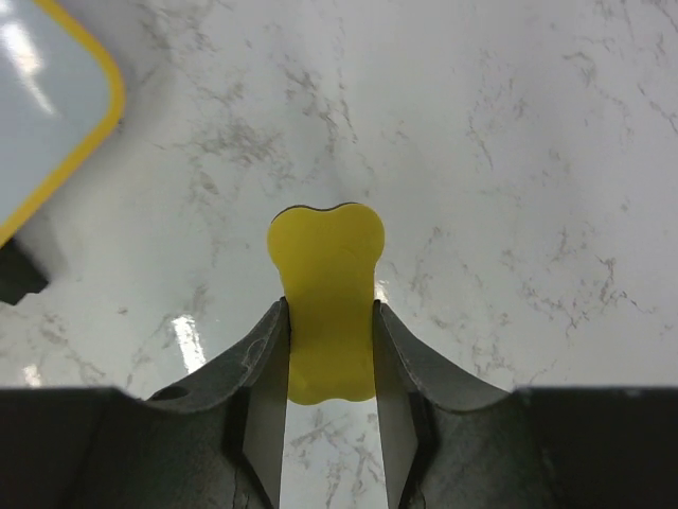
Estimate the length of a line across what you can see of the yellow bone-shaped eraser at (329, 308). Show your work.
Physical span ≈ 6.6 cm
Opposite edges: (324, 210), (335, 398)
Span in pixels = sqrt((335 - 324)^2 + (398 - 210)^2) = 188 px
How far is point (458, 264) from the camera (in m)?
0.219
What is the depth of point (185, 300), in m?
0.218
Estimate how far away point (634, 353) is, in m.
0.221
